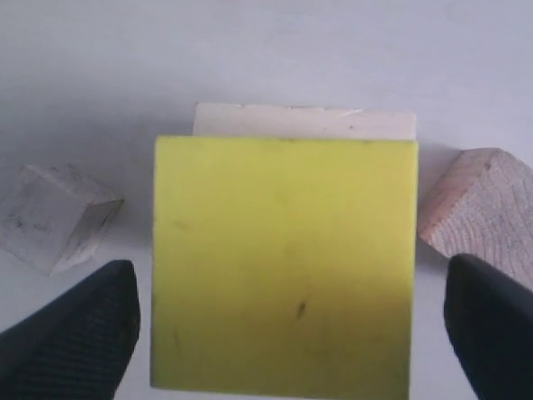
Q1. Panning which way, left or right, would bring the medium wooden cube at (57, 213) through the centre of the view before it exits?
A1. Left

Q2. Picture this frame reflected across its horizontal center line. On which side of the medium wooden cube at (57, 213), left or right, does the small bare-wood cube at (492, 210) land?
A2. Right

